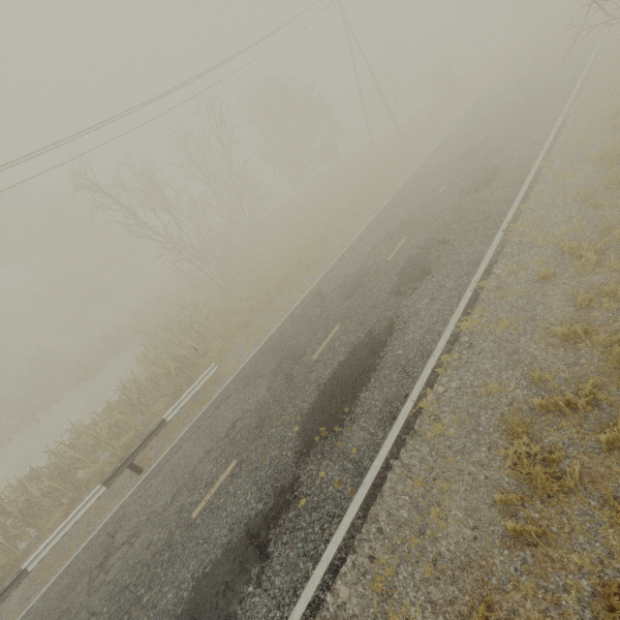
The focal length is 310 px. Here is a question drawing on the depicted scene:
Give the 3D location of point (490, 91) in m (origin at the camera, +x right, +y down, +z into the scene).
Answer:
(13.67, -16.53, 23.45)

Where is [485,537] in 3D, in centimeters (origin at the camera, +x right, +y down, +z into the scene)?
(259, 335, 457)

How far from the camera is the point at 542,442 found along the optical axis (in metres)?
5.08

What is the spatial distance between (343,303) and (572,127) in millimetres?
11970

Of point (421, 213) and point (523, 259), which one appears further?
point (421, 213)

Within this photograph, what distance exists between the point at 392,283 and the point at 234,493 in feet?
25.3

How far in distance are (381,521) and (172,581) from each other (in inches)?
185

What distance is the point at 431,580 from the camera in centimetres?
453

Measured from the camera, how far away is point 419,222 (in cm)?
1298

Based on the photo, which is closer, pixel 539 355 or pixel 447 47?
pixel 539 355

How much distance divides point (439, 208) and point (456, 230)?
2.41 metres

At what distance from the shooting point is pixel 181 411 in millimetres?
12453

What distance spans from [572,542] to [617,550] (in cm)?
44

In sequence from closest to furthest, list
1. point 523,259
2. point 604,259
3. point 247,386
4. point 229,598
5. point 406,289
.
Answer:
point 229,598, point 604,259, point 523,259, point 406,289, point 247,386

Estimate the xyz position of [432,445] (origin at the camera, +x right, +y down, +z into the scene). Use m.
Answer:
(2.37, 2.62, 6.01)

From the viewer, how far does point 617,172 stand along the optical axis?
27.5ft

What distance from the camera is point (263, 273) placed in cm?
2011

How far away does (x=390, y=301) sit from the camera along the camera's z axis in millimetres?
9852

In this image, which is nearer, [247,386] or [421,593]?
[421,593]

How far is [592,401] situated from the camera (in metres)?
5.14

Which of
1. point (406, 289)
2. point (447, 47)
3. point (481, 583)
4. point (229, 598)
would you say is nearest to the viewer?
point (481, 583)
